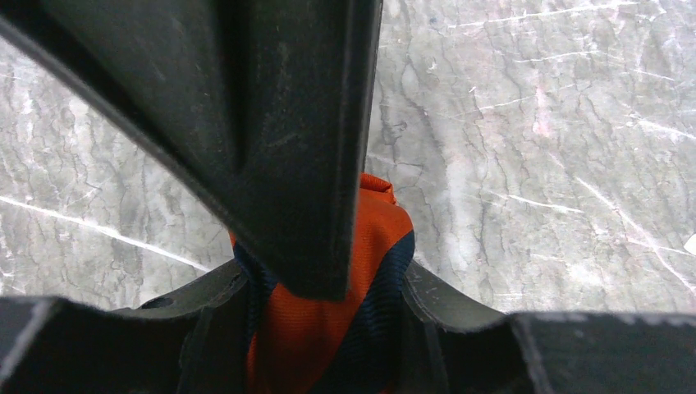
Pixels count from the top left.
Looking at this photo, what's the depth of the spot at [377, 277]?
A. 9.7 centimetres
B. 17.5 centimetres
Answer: A
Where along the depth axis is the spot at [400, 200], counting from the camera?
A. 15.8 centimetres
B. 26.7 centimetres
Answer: A
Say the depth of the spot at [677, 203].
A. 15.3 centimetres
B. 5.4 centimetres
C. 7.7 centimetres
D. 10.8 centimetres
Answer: A
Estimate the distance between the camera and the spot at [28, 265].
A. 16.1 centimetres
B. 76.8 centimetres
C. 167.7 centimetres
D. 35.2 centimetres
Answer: A
